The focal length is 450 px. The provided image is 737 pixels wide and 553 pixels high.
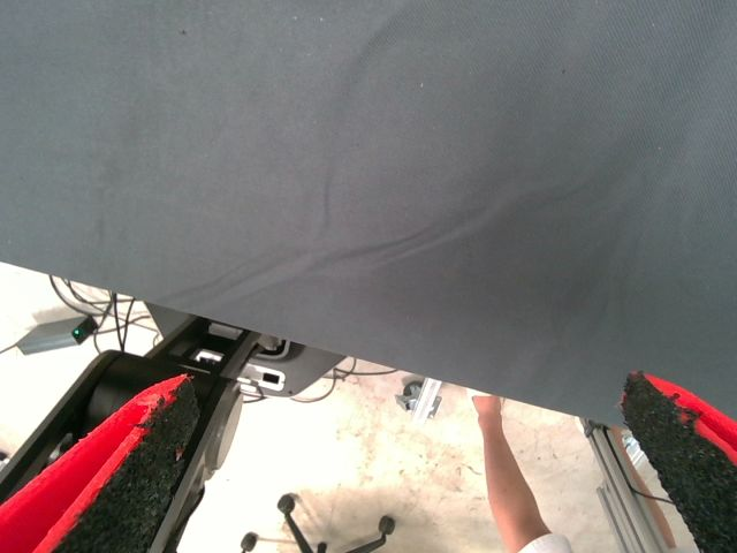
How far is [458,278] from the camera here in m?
0.24

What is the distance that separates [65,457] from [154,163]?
187mm

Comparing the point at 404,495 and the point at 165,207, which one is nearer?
the point at 165,207

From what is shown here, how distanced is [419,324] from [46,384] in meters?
1.76

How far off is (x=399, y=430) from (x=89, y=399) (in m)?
1.25

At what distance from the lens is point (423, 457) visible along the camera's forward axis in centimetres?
168.9

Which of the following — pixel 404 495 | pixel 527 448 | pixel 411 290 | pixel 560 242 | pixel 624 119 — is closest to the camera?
pixel 624 119

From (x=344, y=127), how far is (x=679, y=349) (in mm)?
226

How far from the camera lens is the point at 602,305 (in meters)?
0.24

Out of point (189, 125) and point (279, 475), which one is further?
point (279, 475)

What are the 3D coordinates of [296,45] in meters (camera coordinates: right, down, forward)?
(-0.032, -0.104, 0.191)

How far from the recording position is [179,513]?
0.44 meters

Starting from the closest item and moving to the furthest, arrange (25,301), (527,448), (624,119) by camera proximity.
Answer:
(624,119) → (25,301) → (527,448)

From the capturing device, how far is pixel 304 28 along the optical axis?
0.19 m

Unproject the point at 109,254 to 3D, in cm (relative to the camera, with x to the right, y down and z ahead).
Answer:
(-14.8, -1.7, 24.9)

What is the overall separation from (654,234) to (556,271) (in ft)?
0.16

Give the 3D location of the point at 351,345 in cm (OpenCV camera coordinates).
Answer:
(-1.2, 3.6, 27.1)

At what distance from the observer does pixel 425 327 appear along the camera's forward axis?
26.0cm

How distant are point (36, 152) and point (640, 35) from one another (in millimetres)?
286

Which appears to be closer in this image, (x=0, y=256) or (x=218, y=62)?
(x=218, y=62)

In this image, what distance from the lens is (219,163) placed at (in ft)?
0.72

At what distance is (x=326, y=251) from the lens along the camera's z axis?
0.788 feet

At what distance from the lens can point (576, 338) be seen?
0.26 metres
